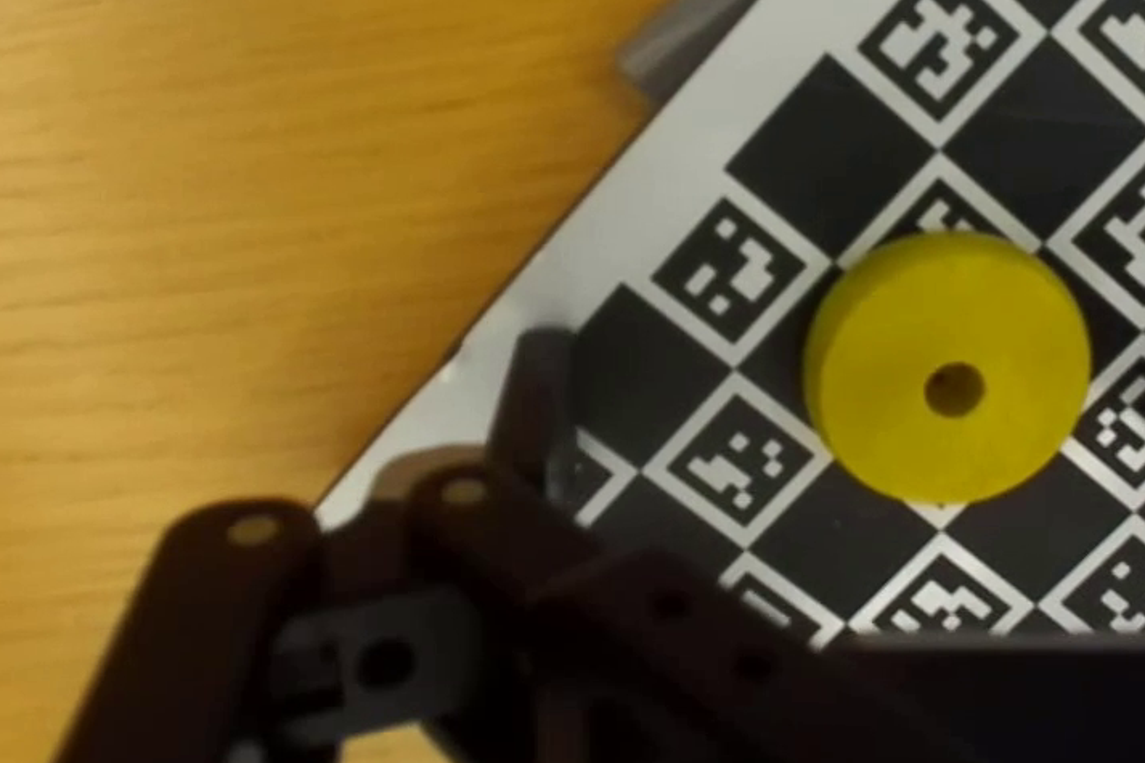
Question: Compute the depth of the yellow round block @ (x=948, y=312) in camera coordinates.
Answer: 15.0 centimetres

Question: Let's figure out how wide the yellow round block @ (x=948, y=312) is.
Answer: 3.7 centimetres

